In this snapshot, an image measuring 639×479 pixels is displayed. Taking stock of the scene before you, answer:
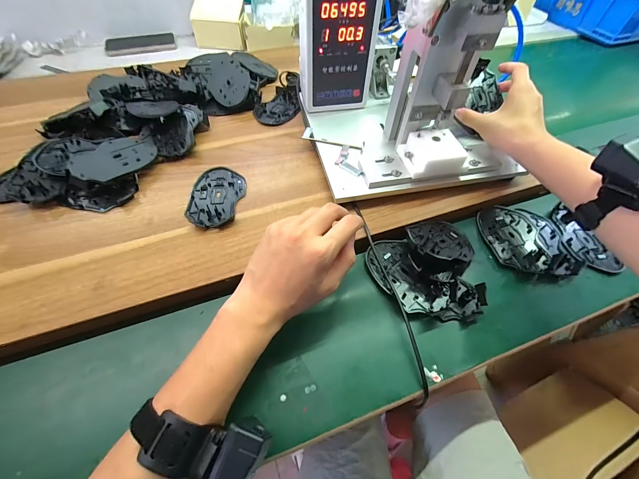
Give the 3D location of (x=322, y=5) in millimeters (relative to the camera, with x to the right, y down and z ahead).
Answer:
(5, -312, 374)

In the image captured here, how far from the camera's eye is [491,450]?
1.253 feet

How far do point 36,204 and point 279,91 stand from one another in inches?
16.88

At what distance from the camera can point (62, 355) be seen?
29.2 centimetres

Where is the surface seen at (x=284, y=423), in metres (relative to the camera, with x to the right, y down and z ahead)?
(-0.034, 0.179, 0.274)

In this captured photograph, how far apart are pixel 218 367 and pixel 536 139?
423mm

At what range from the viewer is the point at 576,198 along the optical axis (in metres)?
0.30

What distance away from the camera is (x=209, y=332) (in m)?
0.25

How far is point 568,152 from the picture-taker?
30.6cm

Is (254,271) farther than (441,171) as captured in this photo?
No

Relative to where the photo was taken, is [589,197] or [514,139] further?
[514,139]

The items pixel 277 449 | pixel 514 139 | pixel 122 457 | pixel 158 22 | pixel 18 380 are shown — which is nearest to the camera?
pixel 122 457

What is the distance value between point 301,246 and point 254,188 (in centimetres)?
20.0

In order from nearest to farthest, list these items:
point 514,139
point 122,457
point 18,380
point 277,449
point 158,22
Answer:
point 122,457 < point 277,449 < point 18,380 < point 514,139 < point 158,22

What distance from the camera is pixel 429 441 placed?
42.7 cm

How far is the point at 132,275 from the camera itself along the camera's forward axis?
324 millimetres

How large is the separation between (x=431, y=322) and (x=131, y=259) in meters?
0.37

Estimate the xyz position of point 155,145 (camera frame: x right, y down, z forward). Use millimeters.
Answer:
(-258, -147, 441)

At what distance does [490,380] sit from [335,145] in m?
1.01

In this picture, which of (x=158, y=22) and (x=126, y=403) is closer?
(x=126, y=403)

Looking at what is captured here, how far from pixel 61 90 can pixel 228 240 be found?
2.250ft

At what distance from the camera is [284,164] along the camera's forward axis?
448 millimetres

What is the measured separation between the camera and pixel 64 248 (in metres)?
0.34
